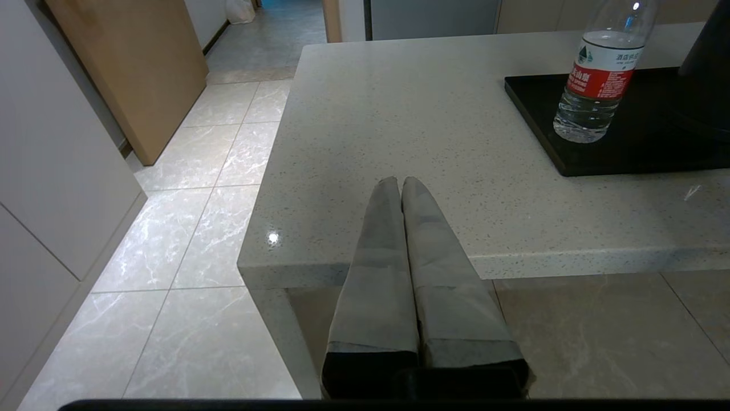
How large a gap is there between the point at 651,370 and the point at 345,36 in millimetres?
2024

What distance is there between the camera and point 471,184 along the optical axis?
44.5cm

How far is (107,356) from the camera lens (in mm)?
1222

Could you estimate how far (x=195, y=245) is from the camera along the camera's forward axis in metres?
1.572

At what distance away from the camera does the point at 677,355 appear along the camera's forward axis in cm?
111.0

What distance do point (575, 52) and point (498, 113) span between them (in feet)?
0.985

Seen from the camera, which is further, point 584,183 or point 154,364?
point 154,364

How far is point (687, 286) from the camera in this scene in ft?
4.171

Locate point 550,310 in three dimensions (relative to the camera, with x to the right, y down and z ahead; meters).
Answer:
(0.624, 0.341, 1.241)

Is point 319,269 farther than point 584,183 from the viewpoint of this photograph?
No

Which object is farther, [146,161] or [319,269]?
[146,161]

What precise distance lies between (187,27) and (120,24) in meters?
0.832

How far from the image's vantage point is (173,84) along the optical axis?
2.312 meters

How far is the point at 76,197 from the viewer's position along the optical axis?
1.384 m

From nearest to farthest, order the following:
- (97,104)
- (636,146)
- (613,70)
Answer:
(613,70) < (636,146) < (97,104)

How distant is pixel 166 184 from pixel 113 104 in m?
0.438

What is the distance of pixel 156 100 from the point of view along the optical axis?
2.119m

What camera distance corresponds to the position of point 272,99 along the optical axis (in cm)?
257.5

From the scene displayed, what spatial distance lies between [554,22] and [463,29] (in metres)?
0.464

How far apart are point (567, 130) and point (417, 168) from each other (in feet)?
0.680

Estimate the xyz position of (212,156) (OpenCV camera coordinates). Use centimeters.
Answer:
(-86.3, -29.9, 208.2)

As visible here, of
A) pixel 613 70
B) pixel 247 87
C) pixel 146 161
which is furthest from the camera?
pixel 247 87

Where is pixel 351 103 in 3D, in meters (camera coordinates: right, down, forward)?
(-0.023, -0.175, 0.609)
